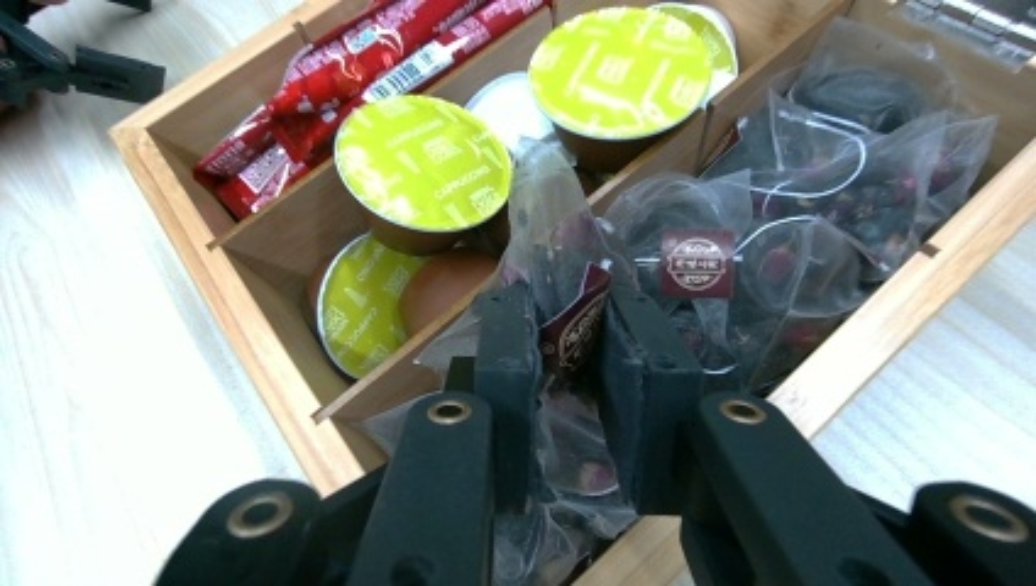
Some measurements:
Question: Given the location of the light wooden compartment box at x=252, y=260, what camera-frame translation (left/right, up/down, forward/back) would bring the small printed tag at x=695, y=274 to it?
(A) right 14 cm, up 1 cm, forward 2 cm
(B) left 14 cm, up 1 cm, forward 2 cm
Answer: (B)

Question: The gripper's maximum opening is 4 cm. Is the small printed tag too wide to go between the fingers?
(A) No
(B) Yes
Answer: (A)

